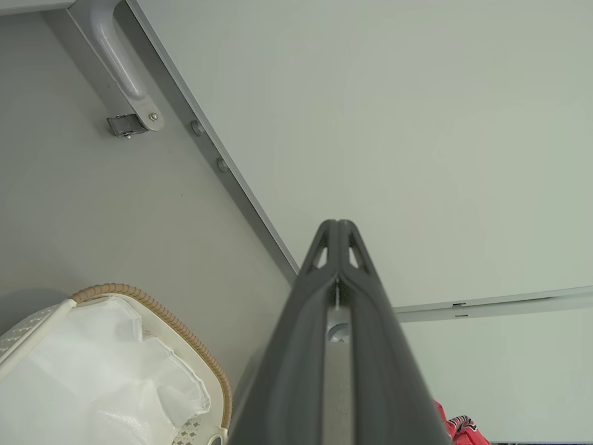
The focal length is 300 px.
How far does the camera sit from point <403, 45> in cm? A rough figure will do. From the viewpoint of this photo, point <403, 45> is 46cm away.
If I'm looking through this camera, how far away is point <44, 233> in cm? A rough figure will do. The distance from the camera to point <44, 233> comes out to 44cm.
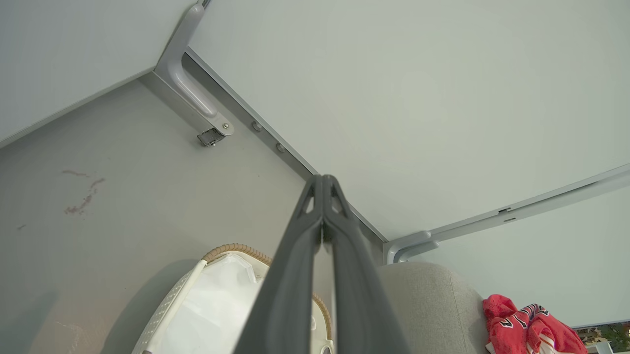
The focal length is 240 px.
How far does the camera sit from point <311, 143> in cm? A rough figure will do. From the viewpoint of this photo, point <311, 143> is 71cm away.
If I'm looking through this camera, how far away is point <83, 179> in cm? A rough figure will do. The distance from the camera to point <83, 179> comes out to 39cm.
